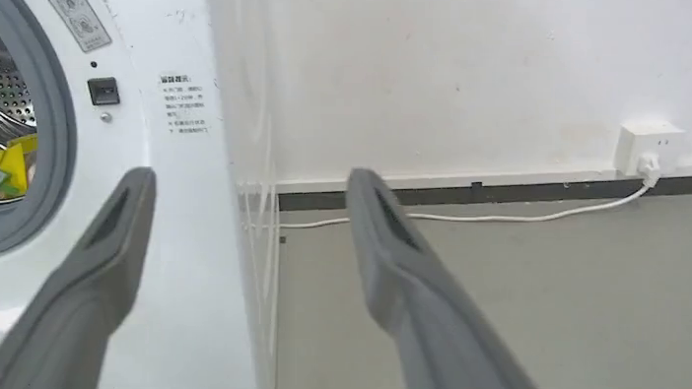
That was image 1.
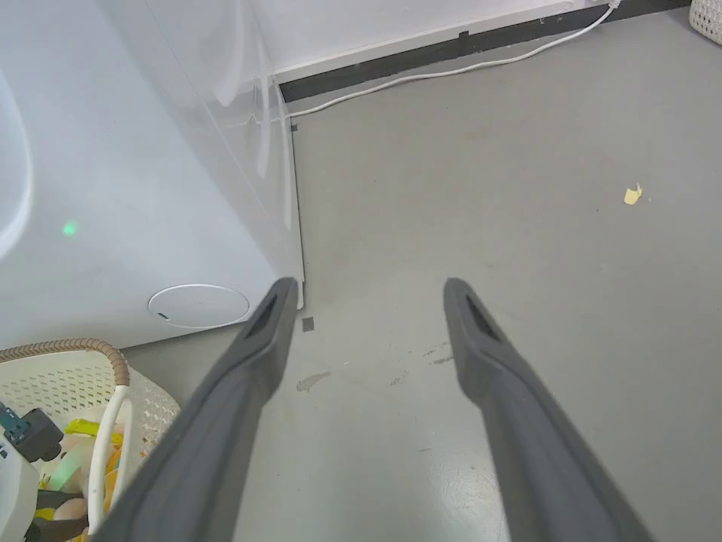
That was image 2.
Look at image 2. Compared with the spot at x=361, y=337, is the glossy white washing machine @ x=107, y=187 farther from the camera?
No
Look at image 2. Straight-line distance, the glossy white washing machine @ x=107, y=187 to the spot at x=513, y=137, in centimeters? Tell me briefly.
Approximately 61.4 cm.
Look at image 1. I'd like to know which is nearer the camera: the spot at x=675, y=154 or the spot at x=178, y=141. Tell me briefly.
The spot at x=178, y=141.
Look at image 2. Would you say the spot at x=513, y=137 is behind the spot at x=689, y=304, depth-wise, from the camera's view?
Yes
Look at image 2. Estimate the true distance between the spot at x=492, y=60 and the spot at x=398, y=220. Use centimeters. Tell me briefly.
They're about 44.6 cm apart.
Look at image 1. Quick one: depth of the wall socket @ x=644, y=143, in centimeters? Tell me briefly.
The wall socket @ x=644, y=143 sits about 99.4 cm away.
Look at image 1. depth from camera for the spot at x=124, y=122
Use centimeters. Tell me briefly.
Its depth is about 35.9 cm.
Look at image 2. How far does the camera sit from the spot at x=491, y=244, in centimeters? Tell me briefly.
Depth: 54.0 cm.
